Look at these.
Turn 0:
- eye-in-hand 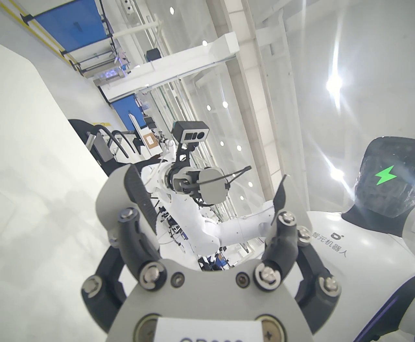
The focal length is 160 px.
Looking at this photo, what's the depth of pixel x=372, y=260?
0.26 metres

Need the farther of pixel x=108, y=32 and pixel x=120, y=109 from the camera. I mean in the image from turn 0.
pixel x=120, y=109

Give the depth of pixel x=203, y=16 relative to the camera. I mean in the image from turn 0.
4.04 metres

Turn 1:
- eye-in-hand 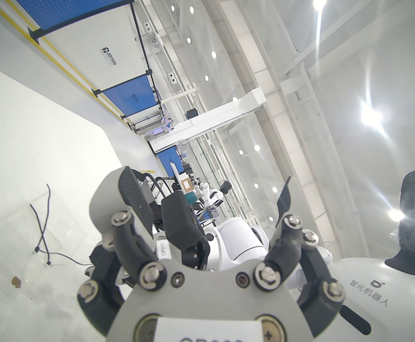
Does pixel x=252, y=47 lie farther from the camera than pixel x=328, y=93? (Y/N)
Y

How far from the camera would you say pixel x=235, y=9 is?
4.16 metres

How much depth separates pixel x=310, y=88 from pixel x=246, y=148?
2.32 metres

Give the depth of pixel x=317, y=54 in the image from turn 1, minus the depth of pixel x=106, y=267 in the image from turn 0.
3.28 metres

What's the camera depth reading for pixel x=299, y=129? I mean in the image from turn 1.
4.39 metres

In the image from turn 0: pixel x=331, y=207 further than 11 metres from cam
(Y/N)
N

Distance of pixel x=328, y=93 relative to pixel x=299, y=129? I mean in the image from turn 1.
1.14 metres

